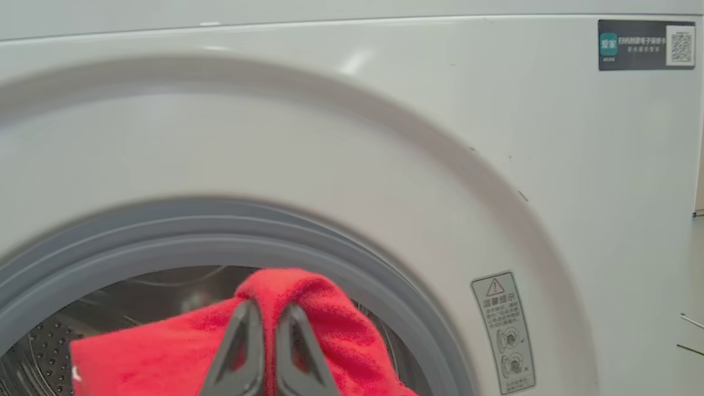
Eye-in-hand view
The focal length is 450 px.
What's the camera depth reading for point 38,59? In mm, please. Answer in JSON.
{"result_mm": 182}

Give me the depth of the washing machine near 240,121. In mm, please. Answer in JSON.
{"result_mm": 215}

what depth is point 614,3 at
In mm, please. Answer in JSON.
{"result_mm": 266}

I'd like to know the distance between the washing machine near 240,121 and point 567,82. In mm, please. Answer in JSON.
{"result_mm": 169}

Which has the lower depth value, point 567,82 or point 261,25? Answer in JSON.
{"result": "point 261,25"}

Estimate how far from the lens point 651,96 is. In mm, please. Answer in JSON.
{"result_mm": 280}

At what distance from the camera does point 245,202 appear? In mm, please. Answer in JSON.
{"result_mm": 219}

